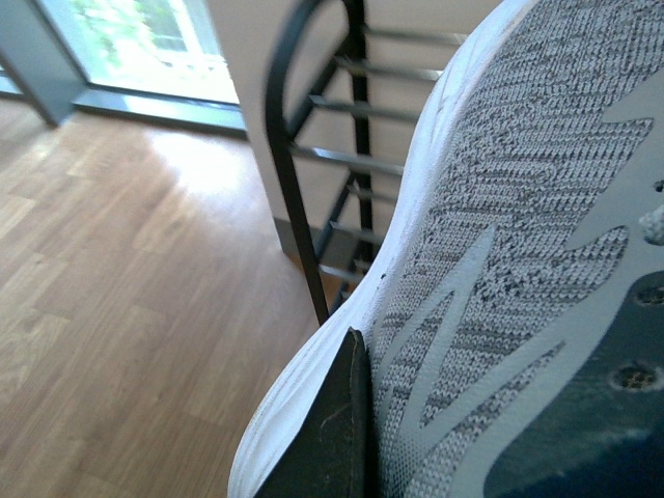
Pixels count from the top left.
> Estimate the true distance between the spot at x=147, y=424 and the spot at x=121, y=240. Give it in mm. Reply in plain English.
That's roughly 426 millimeters.
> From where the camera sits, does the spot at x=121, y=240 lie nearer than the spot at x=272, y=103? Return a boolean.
false
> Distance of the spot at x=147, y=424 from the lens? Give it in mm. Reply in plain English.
Its depth is about 647 millimeters.
